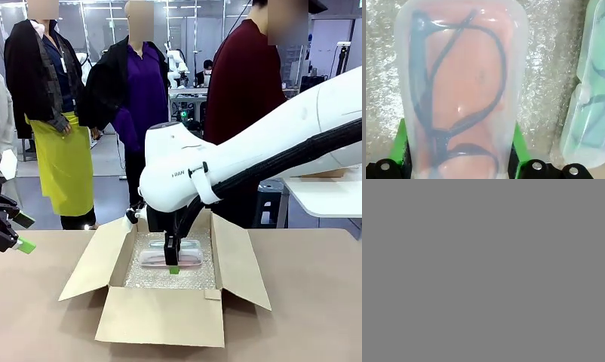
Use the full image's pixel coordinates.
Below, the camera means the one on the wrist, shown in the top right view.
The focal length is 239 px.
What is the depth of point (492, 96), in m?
0.109
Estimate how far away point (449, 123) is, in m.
0.113
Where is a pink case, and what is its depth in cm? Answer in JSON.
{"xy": [461, 102], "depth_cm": 10.9}
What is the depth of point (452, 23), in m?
0.097
